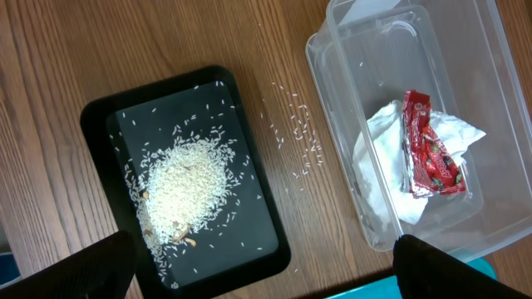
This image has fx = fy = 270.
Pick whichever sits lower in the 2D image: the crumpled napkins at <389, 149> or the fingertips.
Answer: The fingertips.
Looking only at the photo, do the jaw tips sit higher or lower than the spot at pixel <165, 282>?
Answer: Higher.
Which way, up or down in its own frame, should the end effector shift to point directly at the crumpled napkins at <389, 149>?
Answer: Down.
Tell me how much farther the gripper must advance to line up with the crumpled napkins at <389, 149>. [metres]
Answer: 0.243 m.
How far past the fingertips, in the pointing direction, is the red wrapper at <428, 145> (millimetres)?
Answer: 231 mm.
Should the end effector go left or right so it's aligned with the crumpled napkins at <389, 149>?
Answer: Right.
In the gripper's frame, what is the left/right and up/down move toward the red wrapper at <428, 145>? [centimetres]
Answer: Right 20.0 cm, down 6.9 cm.
